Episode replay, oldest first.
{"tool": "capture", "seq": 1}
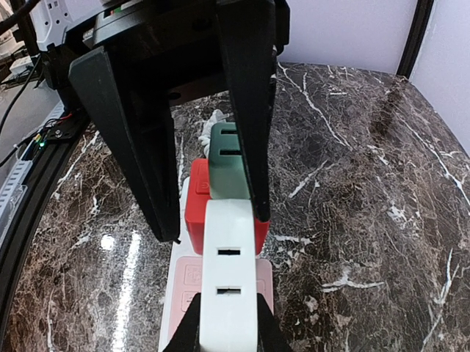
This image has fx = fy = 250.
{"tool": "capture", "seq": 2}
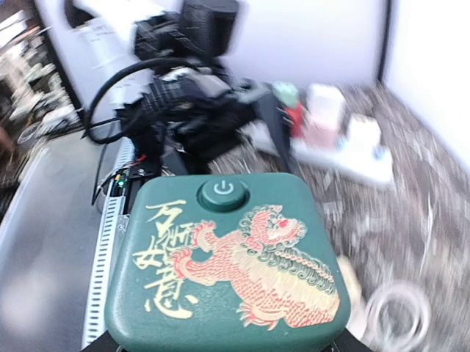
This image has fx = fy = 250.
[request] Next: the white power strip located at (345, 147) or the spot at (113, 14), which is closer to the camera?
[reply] the spot at (113, 14)
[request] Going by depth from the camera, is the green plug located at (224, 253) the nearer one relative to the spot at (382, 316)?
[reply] yep
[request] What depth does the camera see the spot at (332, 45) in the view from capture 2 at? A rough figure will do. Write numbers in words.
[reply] sixty-seven centimetres
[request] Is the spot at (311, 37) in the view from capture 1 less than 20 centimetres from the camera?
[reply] nope
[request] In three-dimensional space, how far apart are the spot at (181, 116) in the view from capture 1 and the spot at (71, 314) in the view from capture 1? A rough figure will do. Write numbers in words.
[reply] thirty-two centimetres
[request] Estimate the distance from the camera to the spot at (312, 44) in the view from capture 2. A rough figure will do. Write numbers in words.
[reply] sixty-six centimetres
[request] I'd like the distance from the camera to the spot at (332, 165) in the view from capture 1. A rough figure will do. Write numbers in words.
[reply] thirty-one centimetres
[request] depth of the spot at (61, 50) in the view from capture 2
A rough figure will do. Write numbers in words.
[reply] fifty-six centimetres
